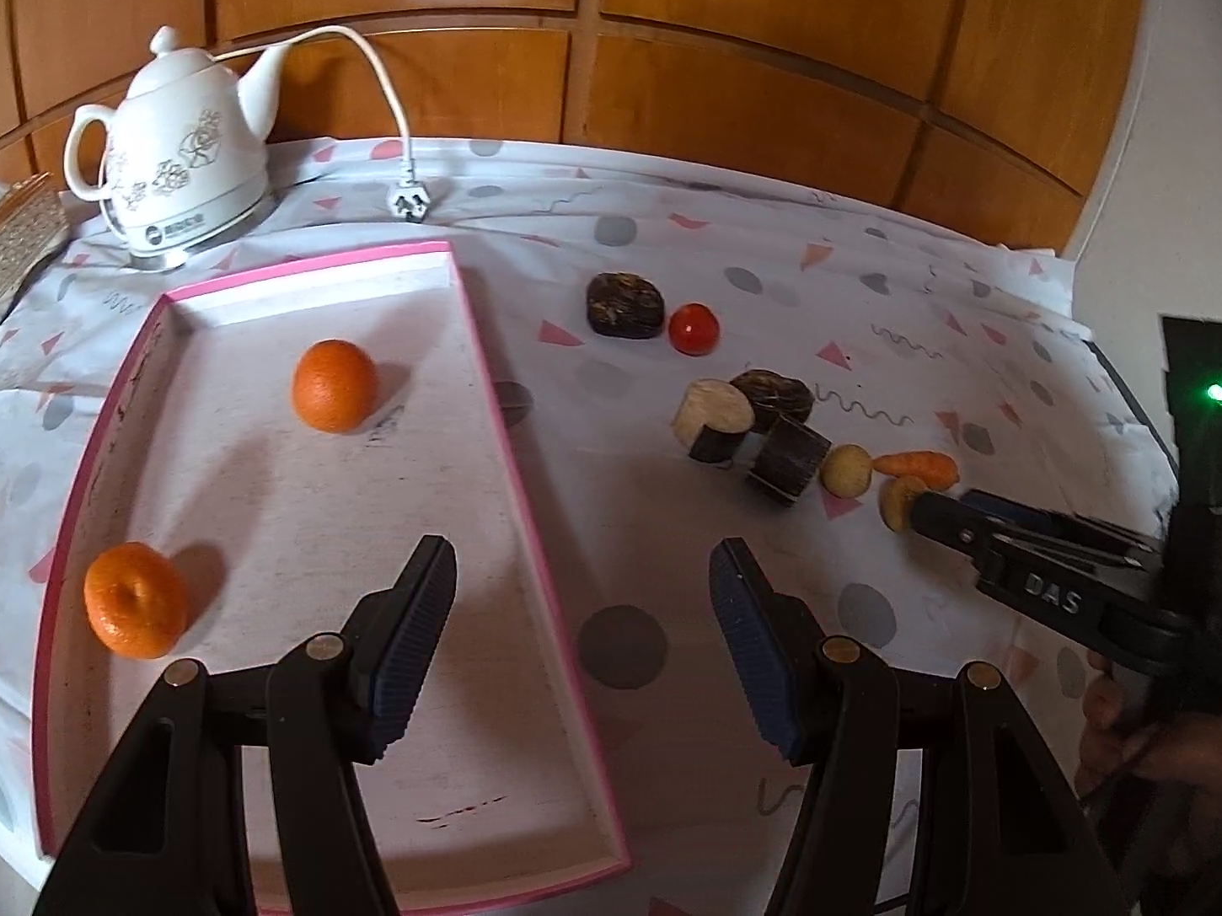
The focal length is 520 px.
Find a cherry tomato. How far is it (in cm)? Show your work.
Location: (694, 328)
Edge pixels: (694, 302), (694, 356)
Size in the image = 356 - 302 = 54 px
True size ≈ 2.9 cm
Distance from the camera = focal length * true size / size in the image = 520 * 2.9 / 54 = 27.9 cm
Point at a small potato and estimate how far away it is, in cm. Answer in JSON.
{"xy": [847, 469], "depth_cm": 21.0}
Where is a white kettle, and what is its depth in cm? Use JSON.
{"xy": [176, 182], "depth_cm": 26.9}
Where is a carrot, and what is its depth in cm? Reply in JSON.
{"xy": [915, 467], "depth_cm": 22.4}
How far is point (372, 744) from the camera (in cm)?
6.1
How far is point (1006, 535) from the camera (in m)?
0.131
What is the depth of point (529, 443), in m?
0.216
